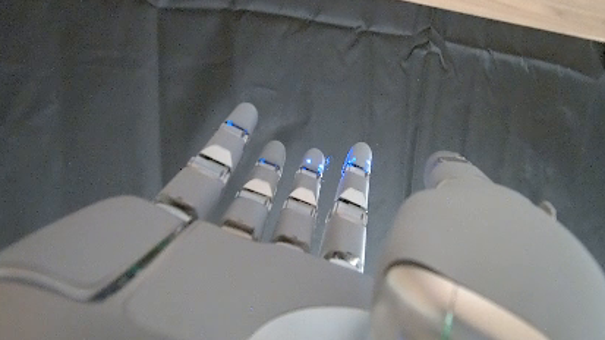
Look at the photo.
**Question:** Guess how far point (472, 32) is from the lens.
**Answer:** 0.508 m.

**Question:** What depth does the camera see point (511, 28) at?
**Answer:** 0.528 m.

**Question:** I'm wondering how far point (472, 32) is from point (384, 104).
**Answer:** 0.188 m.

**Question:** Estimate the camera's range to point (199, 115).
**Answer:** 0.428 m.

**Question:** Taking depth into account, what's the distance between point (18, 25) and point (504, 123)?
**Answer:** 0.696 m.

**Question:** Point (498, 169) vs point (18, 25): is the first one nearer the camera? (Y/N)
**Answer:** N.

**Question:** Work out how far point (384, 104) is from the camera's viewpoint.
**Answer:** 0.489 m.

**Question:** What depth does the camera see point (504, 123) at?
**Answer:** 0.554 m.

